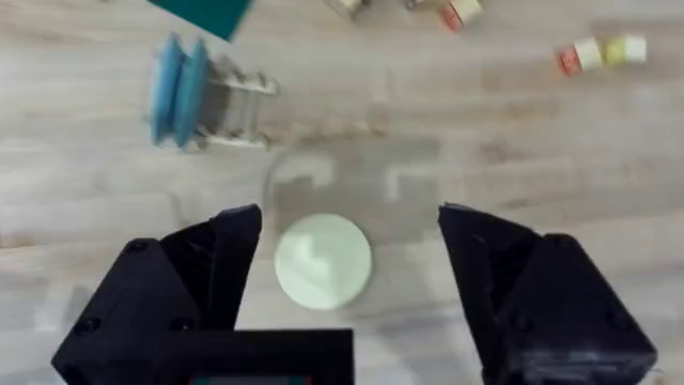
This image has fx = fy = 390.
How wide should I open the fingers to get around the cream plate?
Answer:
11.8 cm
